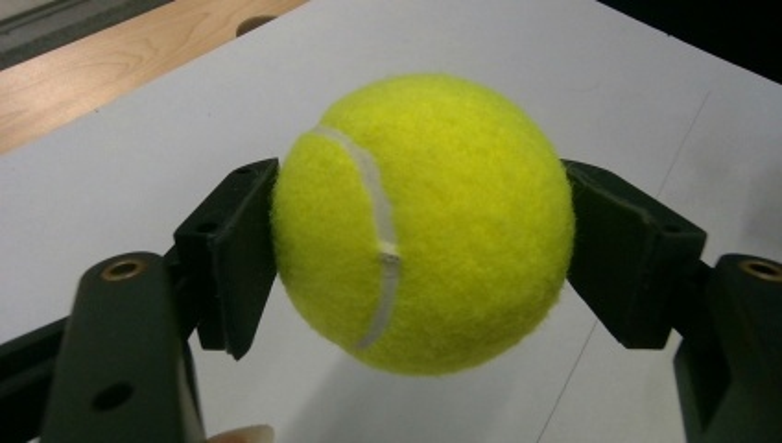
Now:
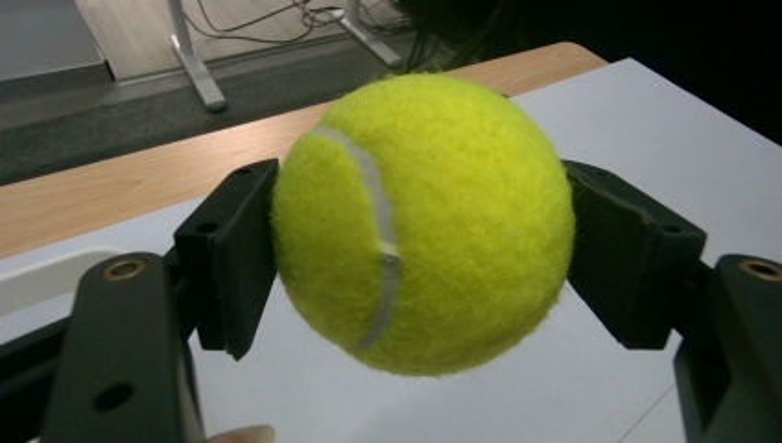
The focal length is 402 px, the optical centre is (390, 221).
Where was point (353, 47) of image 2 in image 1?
out of view
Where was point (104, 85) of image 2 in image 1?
out of view
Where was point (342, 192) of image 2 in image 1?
moved
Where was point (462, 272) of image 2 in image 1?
moved
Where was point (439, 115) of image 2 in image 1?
moved
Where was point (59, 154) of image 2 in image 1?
out of view
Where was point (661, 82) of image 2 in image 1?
out of view
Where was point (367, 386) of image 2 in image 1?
out of view
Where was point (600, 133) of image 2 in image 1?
[405, 50]
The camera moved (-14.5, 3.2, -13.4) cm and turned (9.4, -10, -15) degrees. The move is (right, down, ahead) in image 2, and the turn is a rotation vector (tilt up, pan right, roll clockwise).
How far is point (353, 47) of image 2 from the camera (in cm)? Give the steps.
Same point in image 1: out of view, so can't triangulate
Depth by eye ≈ 192.1 cm
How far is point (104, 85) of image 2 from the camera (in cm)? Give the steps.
Same point in image 1: out of view, so can't triangulate
Depth by eye ≈ 147.4 cm
